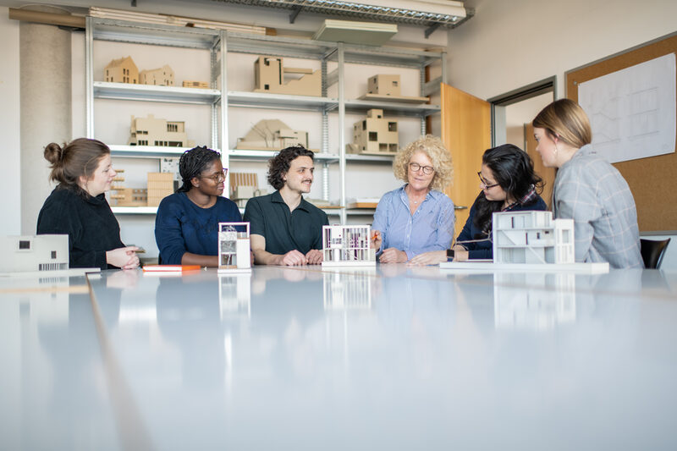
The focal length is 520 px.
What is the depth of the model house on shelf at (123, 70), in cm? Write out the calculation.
Opposite edges: (103, 71), (138, 71)
True size ≈ 28.5 cm
Apparent size = 138 − 103 = 35 px
Depth = focal length × true size ÷ apparent size = 520 × 28.5 ÷ 35 = 423.4 cm
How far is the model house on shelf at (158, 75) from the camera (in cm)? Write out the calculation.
Opposite edges: (138, 75), (174, 75)
True size ≈ 29.1 cm
Apparent size = 174 − 138 = 36 px
Depth = focal length × true size ÷ apparent size = 520 × 29.1 ÷ 36 = 420.3 cm
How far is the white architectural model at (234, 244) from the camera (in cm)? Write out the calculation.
Opposite edges: (233, 222), (235, 272)
True size ≈ 15.9 cm
Apparent size = √((235 − 233)² + (272 − 222)²) = 50 px
Depth = focal length × true size ÷ apparent size = 520 × 15.9 ÷ 50 = 165.4 cm
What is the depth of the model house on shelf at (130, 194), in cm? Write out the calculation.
Opposite edges: (108, 194), (147, 194)
True size ≈ 30.6 cm
Apparent size = 147 − 108 = 39 px
Depth = focal length × true size ÷ apparent size = 520 × 30.6 ÷ 39 = 408.0 cm
